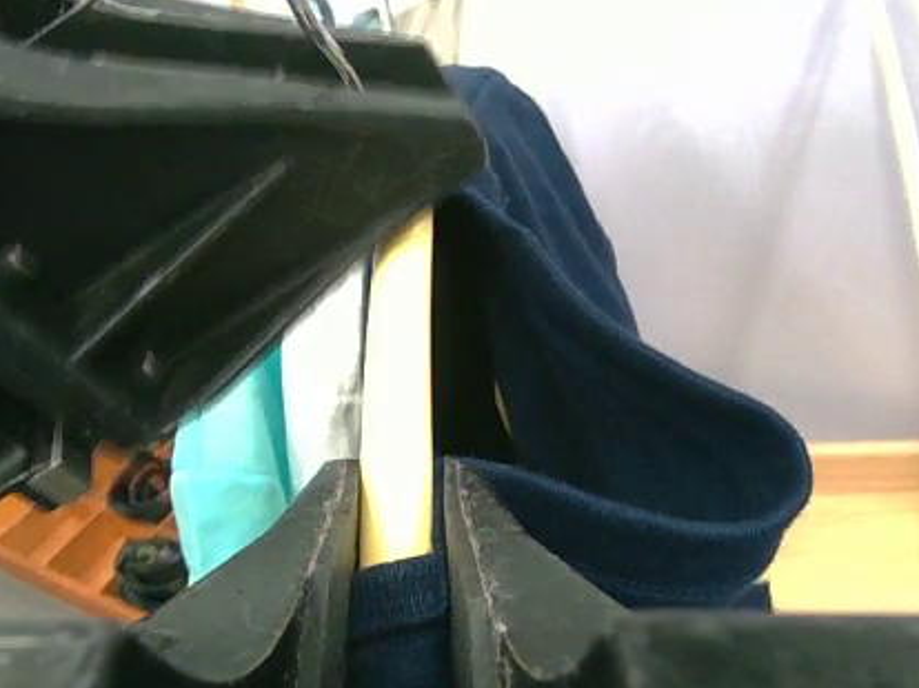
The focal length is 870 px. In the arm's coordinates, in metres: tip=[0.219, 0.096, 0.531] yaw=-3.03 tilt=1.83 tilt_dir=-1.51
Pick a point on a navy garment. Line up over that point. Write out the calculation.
Navy garment: at (642, 469)
Going straight down, the gripper lands at: (399, 482)
Gap right in the image ~ 0.046 m
Gap up in the image ~ 0.031 m
Image right, in the arm's axes = (cos(yaw), sin(yaw)) = (cos(-3.03), sin(-3.03)) = (-0.994, -0.111)
Image up, in the arm's axes = (-sin(yaw), cos(yaw)) = (0.111, -0.994)
Move = gap right * image right + gap up * image up = 0.046 * (-0.994, -0.111) + 0.031 * (0.111, -0.994) = (-0.042, -0.036) m
New position = tip + move = (0.219, 0.096) + (-0.042, -0.036) = (0.177, 0.060) m
Distance to move = sqrt((-0.042)**2 + (-0.036)**2) = 0.055 m
Lined up before moving (within 0.02 m)? 0.055 >= 0.02, so no
